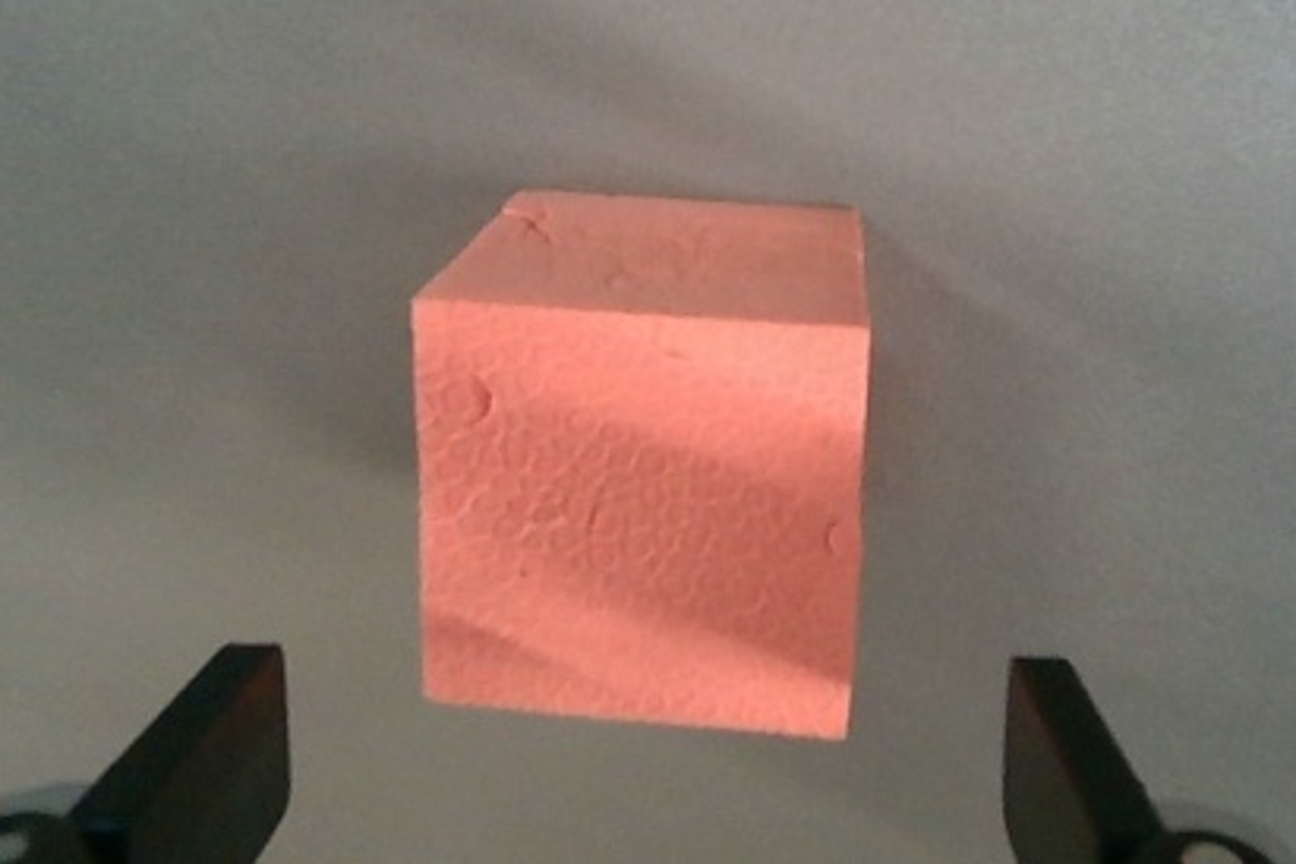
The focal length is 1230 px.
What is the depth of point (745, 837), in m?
0.243
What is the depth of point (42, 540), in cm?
23.8
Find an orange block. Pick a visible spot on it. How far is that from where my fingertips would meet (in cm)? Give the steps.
Where the fingertips would meet: at (649, 724), depth: about 16.4 cm
Orange block: at (644, 465), depth: about 15.4 cm
Forward = object depth - fingertip depth = 15.4 - 16.4 = -1.0 cm
Right of the fingertips: about 0.0 cm
Down from the fingertips: about -3.7 cm
Straight-line distance = sqrt(forward^2 + right^2 + down^2) = sqrt((-1.0)^2 + 0.0^2 + (-3.7)^2) = 3.8 cm
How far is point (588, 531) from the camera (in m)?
0.156
